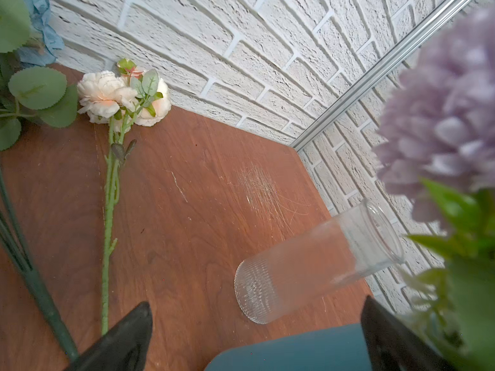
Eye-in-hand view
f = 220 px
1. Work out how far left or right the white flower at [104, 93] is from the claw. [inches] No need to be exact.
7 in to the left
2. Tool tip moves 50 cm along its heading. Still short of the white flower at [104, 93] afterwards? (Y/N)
N
